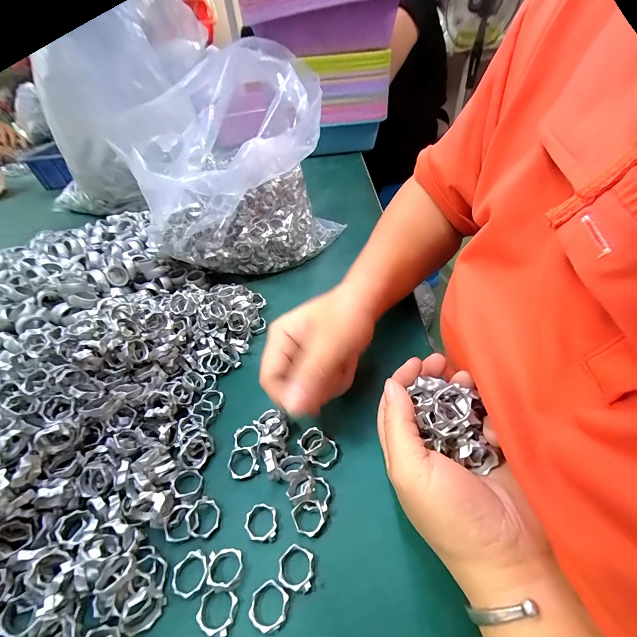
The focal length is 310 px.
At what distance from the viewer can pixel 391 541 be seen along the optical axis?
0.619ft

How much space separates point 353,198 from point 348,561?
50.9cm

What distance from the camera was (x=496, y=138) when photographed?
0.198 m

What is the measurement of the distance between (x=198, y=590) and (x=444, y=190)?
33.7 centimetres

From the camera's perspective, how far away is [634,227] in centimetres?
11.1

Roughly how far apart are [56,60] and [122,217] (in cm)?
24.7

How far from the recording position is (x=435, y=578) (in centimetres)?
17.4

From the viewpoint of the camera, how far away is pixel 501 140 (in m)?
0.195

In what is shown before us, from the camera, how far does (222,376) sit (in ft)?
0.963

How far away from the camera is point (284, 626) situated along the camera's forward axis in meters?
0.166

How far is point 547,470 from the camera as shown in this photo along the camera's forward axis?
0.136 meters

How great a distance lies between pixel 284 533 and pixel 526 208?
0.242 metres

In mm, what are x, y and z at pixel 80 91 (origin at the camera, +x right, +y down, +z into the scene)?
(-450, -428, 583)

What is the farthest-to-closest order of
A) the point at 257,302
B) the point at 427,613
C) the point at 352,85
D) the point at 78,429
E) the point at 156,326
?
1. the point at 352,85
2. the point at 257,302
3. the point at 156,326
4. the point at 78,429
5. the point at 427,613

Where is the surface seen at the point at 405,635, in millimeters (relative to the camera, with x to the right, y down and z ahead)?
(45, 164, 160)

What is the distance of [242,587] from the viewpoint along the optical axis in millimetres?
180

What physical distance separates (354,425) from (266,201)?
0.899ft

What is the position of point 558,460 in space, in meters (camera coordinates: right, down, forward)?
(0.104, 0.062, 0.134)

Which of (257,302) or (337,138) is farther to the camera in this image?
(337,138)

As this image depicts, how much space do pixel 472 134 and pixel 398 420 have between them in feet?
0.709

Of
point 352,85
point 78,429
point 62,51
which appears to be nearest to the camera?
point 78,429

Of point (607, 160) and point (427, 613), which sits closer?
point (607, 160)

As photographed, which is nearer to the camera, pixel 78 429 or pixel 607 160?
pixel 607 160
